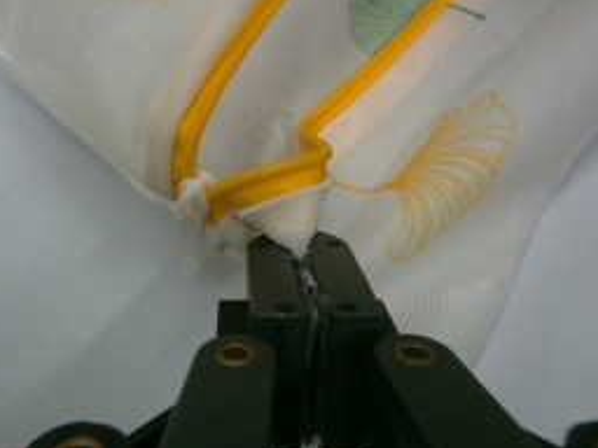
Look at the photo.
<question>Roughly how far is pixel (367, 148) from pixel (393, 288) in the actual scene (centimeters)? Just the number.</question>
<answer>5.1</answer>
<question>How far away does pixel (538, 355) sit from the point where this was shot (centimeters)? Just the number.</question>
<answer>13.4</answer>
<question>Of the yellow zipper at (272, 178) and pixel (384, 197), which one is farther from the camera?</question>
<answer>pixel (384, 197)</answer>
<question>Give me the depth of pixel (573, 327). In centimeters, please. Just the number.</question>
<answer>13.9</answer>
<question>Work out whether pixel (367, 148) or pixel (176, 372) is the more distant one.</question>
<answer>pixel (367, 148)</answer>
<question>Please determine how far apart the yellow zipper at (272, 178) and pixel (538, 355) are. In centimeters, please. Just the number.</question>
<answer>8.5</answer>
